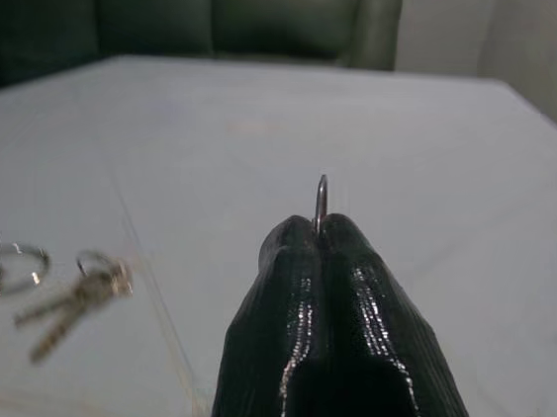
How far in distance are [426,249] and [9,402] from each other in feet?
0.775

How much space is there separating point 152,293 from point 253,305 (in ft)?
0.547

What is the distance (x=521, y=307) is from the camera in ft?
0.707

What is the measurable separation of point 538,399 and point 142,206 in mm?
265

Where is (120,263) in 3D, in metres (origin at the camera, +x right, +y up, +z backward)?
(-0.094, -0.033, -0.239)

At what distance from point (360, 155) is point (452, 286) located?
0.652 ft

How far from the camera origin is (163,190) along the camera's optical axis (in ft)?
1.060

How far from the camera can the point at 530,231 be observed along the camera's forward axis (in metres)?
0.284

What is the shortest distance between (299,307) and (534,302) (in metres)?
0.212

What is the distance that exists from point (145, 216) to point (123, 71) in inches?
28.67

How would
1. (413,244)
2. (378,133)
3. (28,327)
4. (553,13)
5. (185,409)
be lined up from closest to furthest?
(185,409)
(28,327)
(413,244)
(378,133)
(553,13)

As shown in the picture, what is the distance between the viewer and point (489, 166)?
388 millimetres

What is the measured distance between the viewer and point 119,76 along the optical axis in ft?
2.819

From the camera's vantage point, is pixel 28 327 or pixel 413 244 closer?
pixel 28 327

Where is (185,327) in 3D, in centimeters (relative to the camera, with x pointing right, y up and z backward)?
(-4.6, -5.9, -19.8)

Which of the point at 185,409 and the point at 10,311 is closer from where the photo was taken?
the point at 185,409

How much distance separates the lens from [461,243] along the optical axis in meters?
0.269

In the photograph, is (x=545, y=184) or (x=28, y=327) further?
(x=545, y=184)

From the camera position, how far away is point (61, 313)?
20.5cm

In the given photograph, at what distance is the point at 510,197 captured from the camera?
13.07 inches

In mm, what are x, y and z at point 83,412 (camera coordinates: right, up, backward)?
(-79, -82, -161)

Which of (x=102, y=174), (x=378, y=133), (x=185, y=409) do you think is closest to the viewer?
(x=185, y=409)

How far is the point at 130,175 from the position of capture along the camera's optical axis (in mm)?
345
